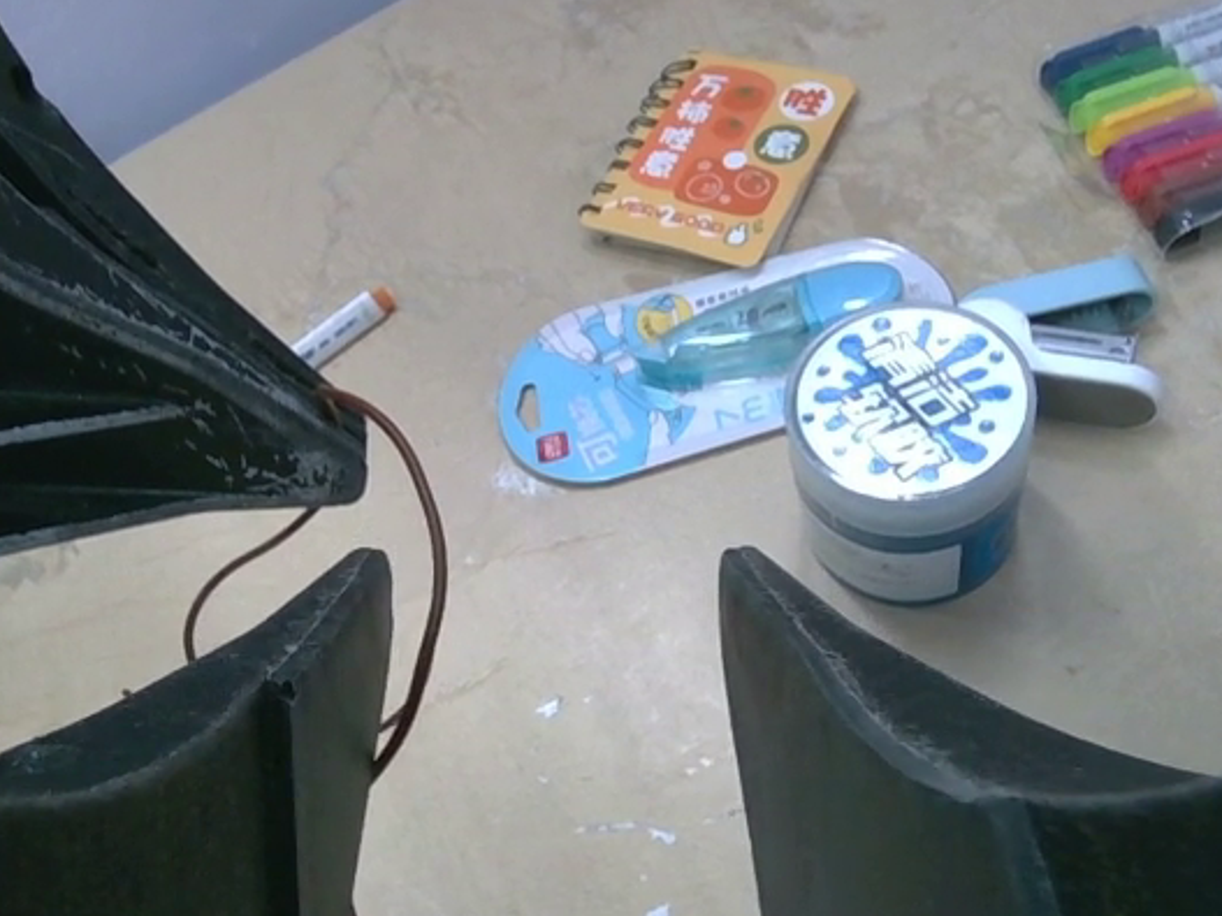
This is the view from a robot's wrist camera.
Would panning the wrist camera slightly right bring the round tin at (910, 397) nearer the image centre?
Options: no | yes
Answer: yes
To reach the round tin at (910, 397) from the image centre, should the gripper move towards or away from the image's right edge?
Options: towards | away from
Answer: towards
